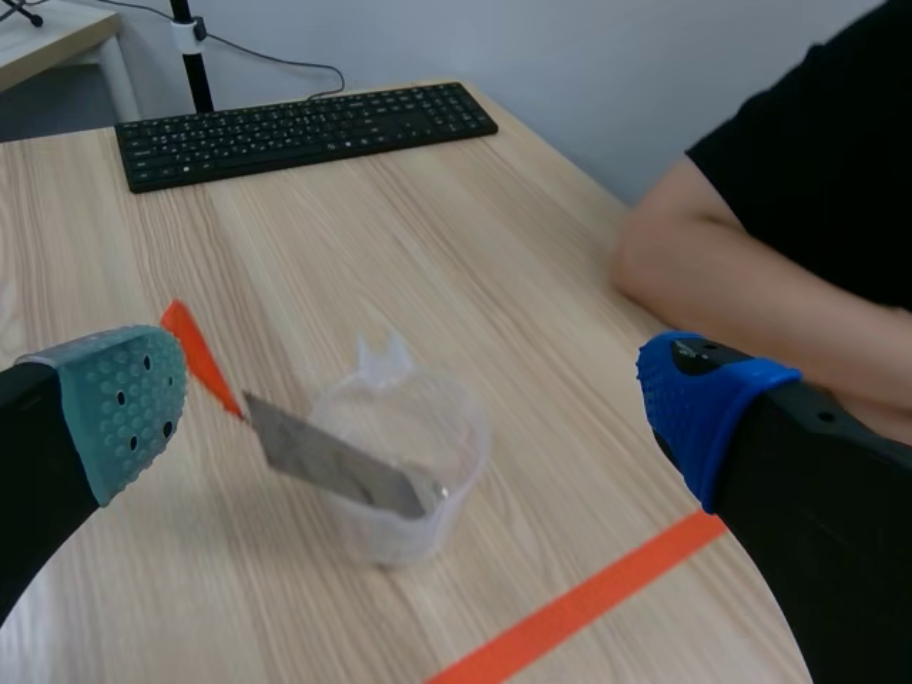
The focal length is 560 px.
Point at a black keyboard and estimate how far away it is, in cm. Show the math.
Pixel: (307, 128)
Edge pixels: (121, 159), (482, 108)
Size in the image = √((482 - 121)² + (159 - 108)²) = 365 px
Real size ≈ 41.6 cm
Distance from the camera = focal length × real size / size in the image = 560 × 41.6 / 365 = 63.8 cm
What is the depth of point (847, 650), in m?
0.068
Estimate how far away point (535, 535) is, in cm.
34.8
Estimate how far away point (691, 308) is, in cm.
45.7
